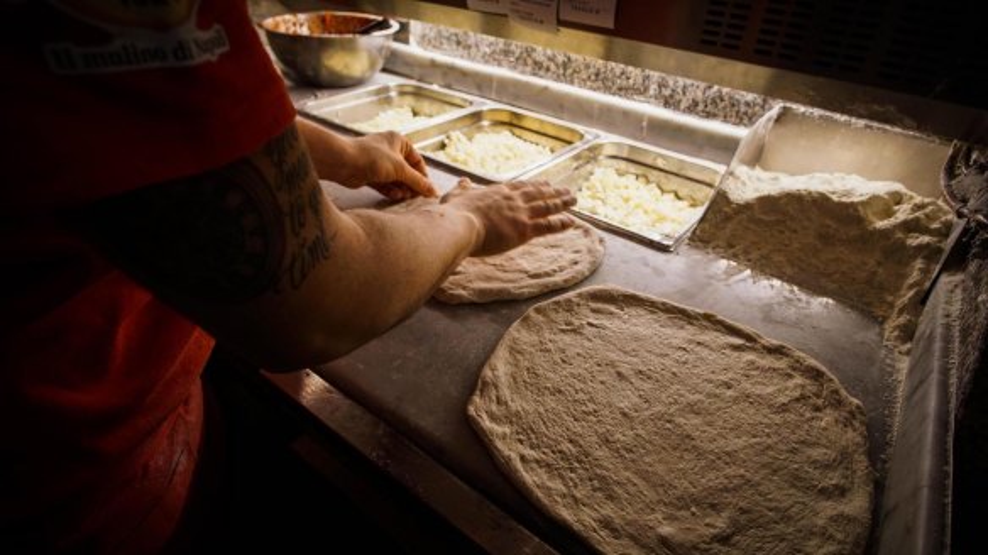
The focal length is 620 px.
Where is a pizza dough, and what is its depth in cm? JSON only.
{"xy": [523, 266], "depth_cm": 78.4}
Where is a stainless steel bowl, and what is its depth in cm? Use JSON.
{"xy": [329, 46], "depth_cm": 118.3}
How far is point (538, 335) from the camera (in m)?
0.694
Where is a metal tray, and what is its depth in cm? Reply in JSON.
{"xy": [642, 166], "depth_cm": 104.1}
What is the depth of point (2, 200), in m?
0.389
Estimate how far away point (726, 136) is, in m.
0.985
